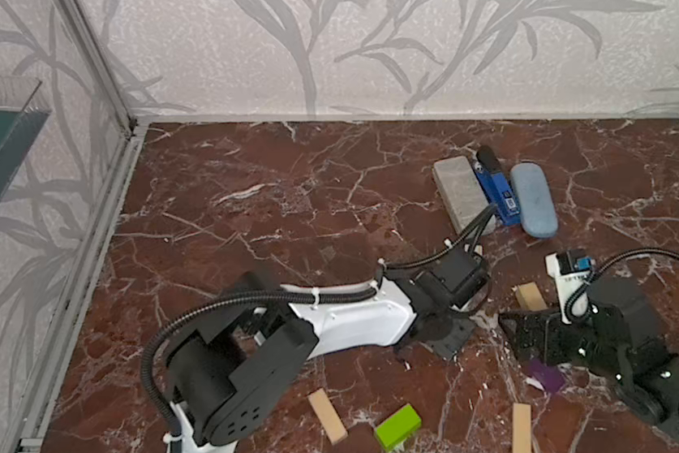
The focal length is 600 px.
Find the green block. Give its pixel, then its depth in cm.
(393, 430), 82.9 cm
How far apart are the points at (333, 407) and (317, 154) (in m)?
0.504
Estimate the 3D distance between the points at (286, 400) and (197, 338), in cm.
40.3
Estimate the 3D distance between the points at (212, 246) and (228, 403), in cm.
58.9
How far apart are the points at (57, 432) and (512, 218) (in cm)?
77.9
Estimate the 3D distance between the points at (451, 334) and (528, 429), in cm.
17.1
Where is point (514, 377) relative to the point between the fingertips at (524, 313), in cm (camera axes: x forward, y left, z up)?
3.1, 0.8, -10.2
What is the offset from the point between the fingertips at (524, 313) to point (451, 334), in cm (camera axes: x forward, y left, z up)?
-2.3, 10.9, -2.3
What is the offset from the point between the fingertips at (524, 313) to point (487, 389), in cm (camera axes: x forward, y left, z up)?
1.6, 5.2, -11.6
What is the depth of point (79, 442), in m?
0.844
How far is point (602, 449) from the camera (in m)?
0.838
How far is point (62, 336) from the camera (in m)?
0.962
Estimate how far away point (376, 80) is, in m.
1.214
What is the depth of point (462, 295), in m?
0.755
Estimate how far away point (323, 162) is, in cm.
117.2
